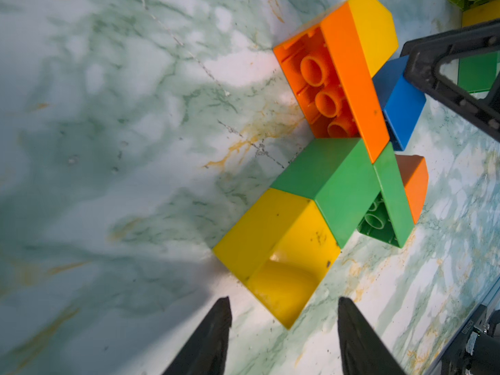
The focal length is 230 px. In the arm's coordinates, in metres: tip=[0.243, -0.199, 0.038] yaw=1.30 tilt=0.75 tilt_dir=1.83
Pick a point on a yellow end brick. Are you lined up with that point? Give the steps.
Yellow end brick: pixel (278, 243)
Spot straight below the gripper: (279, 310)
Offset right in the image ≈ -0.004 m
Offset up in the image ≈ 0.028 m
Image right, in the arm's axes = (cos(yaw), sin(yaw)) = (cos(1.30), sin(1.30)) = (0.267, 0.964)
Image up, in the arm's axes = (-sin(yaw), cos(yaw)) = (-0.964, 0.267)
Move = offset right × image right + offset up × image up = -0.004 × (0.267, 0.964) + 0.028 × (-0.964, 0.267) = (-0.028, 0.004) m
New position = tip + move = (0.243, -0.199) + (-0.028, 0.004) = (0.215, -0.195) m
Length of the move = √((-0.028)² + 0.004²) = 0.028 m
Lined up (within 0.02 m)? 0.028 ≥ 0.02, so no
